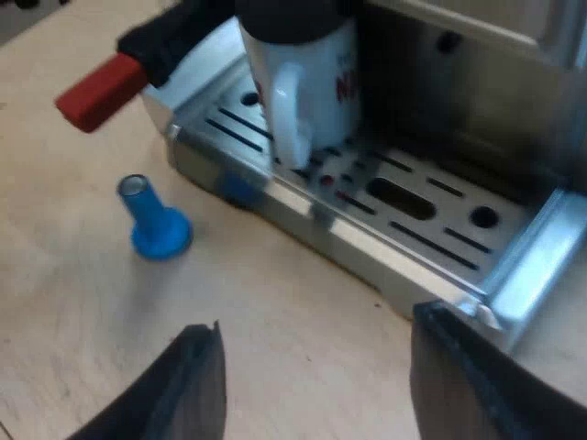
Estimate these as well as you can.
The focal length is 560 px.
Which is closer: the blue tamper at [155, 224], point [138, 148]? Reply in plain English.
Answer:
Looking at the blue tamper at [155, 224] and point [138, 148], the camera sits closer to the blue tamper at [155, 224].
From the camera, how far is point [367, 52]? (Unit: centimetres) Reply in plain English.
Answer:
Point [367, 52] appears at a camera distance of 43.3 cm.
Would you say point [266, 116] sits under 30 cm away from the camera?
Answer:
no
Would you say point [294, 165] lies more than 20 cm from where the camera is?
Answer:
yes
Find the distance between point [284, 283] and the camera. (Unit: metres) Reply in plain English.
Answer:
The camera sees point [284, 283] at a depth of 0.435 m.
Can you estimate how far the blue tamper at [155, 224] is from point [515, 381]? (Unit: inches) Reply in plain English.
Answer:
The segment joining point [515, 381] and the blue tamper at [155, 224] has a length of 15.4 in.
